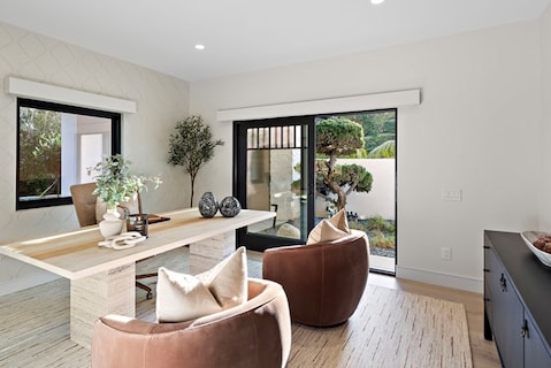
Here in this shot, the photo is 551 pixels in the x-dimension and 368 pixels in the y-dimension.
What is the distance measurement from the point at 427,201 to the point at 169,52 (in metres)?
3.27

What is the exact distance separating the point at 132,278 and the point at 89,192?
4.10ft

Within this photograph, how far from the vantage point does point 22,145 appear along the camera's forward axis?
3055 millimetres

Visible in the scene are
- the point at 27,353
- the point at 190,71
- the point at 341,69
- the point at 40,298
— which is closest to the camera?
the point at 27,353

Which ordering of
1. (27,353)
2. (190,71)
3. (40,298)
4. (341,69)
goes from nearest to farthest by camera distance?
(27,353), (40,298), (341,69), (190,71)

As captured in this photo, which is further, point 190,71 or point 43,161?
point 190,71

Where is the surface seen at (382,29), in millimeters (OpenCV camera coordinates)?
(1017, -1484, 2956)

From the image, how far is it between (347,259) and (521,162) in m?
1.95

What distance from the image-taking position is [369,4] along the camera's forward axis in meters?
2.47

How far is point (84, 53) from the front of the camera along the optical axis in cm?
340

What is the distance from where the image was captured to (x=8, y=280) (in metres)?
2.99

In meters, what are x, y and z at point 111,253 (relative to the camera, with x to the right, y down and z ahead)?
(-0.98, 0.41, 1.90)

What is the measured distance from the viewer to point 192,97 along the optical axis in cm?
485

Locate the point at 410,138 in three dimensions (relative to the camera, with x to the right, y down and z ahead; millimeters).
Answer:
(1412, -491, 3357)

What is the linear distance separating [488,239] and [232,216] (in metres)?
2.01

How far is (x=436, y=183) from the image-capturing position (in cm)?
326

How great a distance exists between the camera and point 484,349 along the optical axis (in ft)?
7.36

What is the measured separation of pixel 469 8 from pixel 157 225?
3154 millimetres

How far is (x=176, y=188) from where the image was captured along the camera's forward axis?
472cm

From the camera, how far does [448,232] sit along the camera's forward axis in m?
3.25

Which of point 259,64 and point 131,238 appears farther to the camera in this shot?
point 259,64

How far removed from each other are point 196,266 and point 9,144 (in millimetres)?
2106
